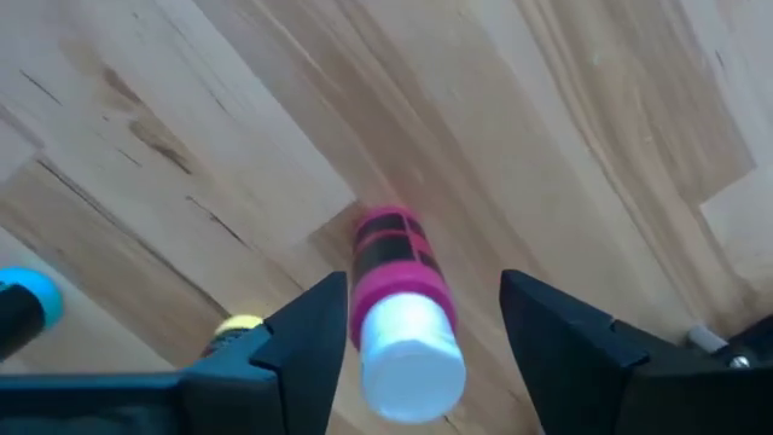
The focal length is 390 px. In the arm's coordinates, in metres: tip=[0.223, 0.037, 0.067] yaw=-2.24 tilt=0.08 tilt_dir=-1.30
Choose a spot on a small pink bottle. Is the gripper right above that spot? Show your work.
Small pink bottle: pixel (404, 313)
Where the gripper would land: (429, 273)
Offset right in the picture ≈ -0.009 m
Offset up in the picture ≈ -0.003 m
Picture right, in the arm's axes = (cos(yaw), sin(yaw)) = (cos(-2.24), sin(-2.24)) = (-0.620, -0.784)
Picture up, in the arm's axes = (-sin(yaw), cos(yaw)) = (0.784, -0.620)
Move = offset right · picture right + offset up · picture up = -0.009 · (-0.620, -0.784) + (-0.003) · (0.784, -0.620) = (0.003, 0.009) m
Goal = tip + move = (0.223, 0.037) + (0.003, 0.009) = (0.226, 0.046) m
Distance to move = √(0.003² + 0.009²) = 0.009 m
Lined up (within 0.02 m)? 0.009 < 0.02, so yes
